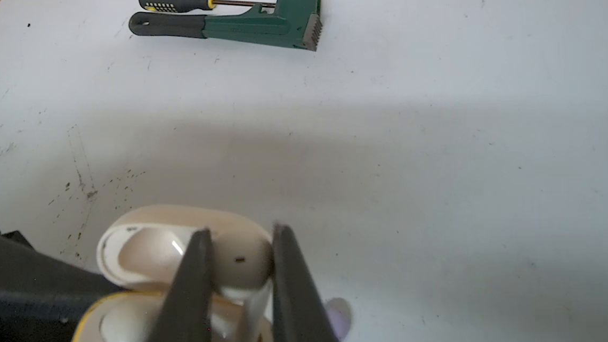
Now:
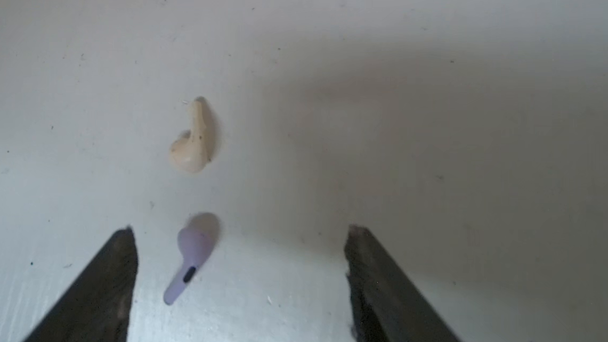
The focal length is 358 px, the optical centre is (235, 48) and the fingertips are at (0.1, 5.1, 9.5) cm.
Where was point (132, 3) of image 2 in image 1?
[266, 138]
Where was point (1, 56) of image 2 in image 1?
[176, 179]
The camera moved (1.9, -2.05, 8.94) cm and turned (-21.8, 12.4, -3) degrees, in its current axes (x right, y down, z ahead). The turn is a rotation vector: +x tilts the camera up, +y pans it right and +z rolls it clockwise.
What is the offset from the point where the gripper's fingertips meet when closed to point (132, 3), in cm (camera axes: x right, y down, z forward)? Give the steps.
Same point in image 1: (266, 138)
Lens distortion: small
With the camera's turn undone = (266, 138) rotated by (21.8, -12.4, 3) degrees = (186, -1)
Parallax in x = 186 - 132 = 54 px
Pixels from centre = 186 - 235 = -49 px
Depth = (focal length · move right - pixels from centre · move ahead) / parallax = (358 · 1.9 - (-49) · 8.94) / 54 = (680.2 - (-438.06)) / 54 = 1118.26 / 54 = 20.7 cm
Right of the camera ≈ -6.0 cm
Down from the camera ≈ -2.4 cm
Offset = (right, down, depth) - fingertips = (-6.0, -2.4, 20.7) - (0.1, 5.1, 9.5) = (-6.1, -7.5, 11.2) cm
Is that point where the fingertips would close? no
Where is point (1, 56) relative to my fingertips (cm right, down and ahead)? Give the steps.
Same point in image 1: (176, 179)
Lens distortion: small
With the camera's turn undone = (176, 179) rotated by (21.8, -12.4, 3) degrees = (94, 35)
Parallax in x = 94 - 1 = 93 px
Pixels from centre = 94 - 235 = -141 px
Depth = (focal length · move right - pixels from centre · move ahead) / parallax = (358 · 1.9 - (-141) · 8.94) / 93 = (680.2 - (-1260.54)) / 93 = 1940.74 / 93 = 20.9 cm
Right of the camera ≈ -13.8 cm
Down from the camera ≈ 0.4 cm
Offset = (right, down, depth) - fingertips = (-13.8, 0.4, 20.9) - (0.1, 5.1, 9.5) = (-13.9, -4.7, 11.4) cm
Is that point where the fingertips would close? no
